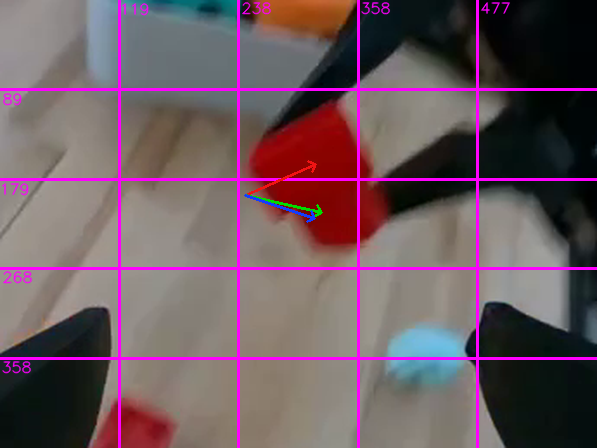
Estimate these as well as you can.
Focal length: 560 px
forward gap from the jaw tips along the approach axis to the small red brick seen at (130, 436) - 4 in
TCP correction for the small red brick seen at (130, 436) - 2 in to the left and 5 in down
